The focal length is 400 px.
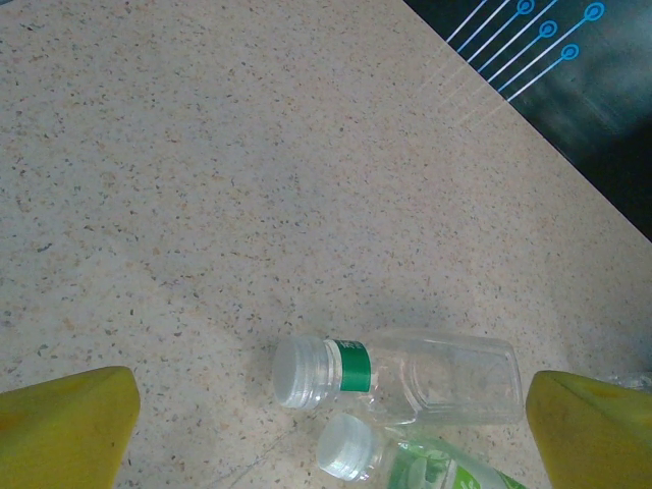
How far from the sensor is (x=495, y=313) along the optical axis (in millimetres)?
363

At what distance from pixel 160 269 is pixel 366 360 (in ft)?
0.44

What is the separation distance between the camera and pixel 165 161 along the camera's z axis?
26.8 centimetres

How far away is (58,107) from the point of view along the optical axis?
247 mm

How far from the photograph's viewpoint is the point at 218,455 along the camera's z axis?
0.724ft

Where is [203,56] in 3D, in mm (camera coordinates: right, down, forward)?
(-97, -149, 313)

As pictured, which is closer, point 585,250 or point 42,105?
point 42,105

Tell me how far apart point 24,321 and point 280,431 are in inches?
5.99

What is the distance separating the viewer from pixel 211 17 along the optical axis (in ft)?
1.08

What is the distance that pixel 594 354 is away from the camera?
411mm

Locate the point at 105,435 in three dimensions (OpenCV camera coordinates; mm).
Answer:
(-46, 40, 82)

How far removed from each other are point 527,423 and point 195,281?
29.7 cm

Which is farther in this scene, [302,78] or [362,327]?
[302,78]

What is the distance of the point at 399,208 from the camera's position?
1.161 feet

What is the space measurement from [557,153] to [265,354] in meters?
0.48

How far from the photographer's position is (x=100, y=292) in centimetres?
22.2

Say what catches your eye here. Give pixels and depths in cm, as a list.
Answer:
- green-labelled bottle [438,471]: 22.1 cm

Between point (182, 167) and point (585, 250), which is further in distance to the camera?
point (585, 250)
